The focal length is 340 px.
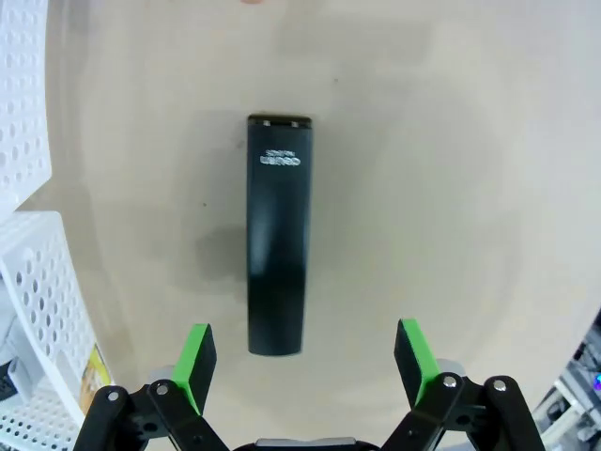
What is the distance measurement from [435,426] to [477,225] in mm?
163

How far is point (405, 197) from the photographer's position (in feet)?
0.633

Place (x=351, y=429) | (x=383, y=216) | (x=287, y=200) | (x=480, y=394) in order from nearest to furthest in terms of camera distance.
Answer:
(x=480, y=394)
(x=287, y=200)
(x=383, y=216)
(x=351, y=429)

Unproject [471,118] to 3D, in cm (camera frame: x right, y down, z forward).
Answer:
(9.9, -6.6, 17.5)

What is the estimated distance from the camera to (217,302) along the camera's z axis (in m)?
0.212

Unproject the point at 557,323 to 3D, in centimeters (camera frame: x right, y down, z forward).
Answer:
(25.4, 9.1, 26.3)

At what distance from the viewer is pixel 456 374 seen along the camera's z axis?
9.5 centimetres

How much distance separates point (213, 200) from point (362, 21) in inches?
4.93

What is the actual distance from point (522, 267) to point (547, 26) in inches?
7.03

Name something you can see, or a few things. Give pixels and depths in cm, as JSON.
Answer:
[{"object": "stapler", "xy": [279, 236], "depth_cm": 14.7}]

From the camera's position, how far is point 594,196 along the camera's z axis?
0.676ft

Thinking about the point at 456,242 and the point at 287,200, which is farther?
the point at 456,242

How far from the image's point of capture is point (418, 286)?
0.221 m

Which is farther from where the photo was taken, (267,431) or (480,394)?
(267,431)

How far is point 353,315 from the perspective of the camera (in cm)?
22.6

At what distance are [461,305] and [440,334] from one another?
0.094 feet

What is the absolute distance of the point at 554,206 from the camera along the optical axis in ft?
0.673

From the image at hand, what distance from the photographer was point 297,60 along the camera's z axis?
6.16 inches
